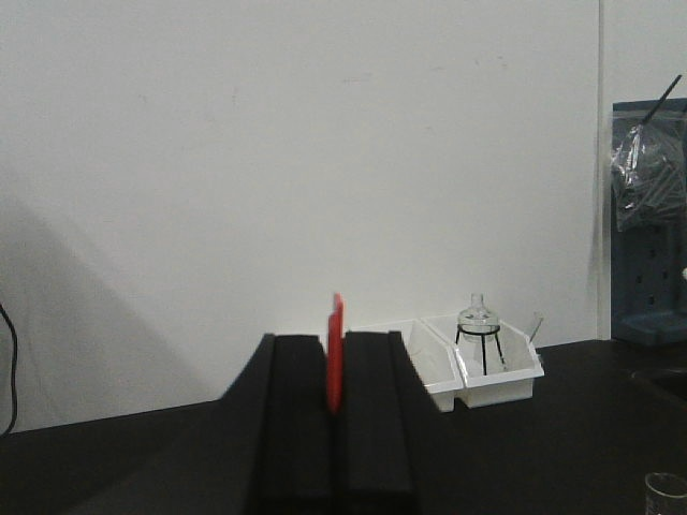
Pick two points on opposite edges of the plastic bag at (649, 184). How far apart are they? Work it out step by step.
Physical size ≈ 22.0 cm
Opposite edges: (646, 124), (652, 224)
Size in the image = √((652 − 646)² + (224 − 124)²) = 100 px
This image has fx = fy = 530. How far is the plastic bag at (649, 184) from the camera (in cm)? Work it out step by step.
Depth = focal length × physical size ÷ size in the image = 530 × 22.0 ÷ 100 = 116.6 cm
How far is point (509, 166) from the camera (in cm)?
114.9
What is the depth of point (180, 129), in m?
1.002
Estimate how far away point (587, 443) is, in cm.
84.6
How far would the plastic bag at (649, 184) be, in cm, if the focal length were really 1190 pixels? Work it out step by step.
Depth = focal length × physical size ÷ size in the image = 1190 × 22.0 ÷ 100 = 261.8 cm
